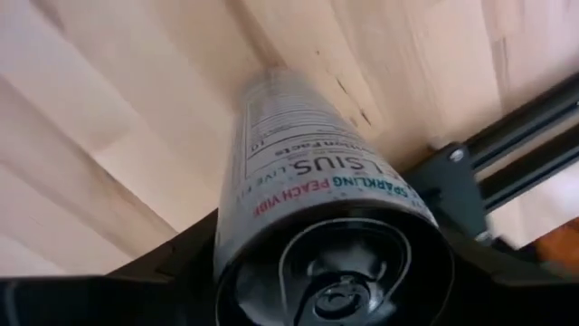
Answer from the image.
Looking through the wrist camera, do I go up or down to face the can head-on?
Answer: Up
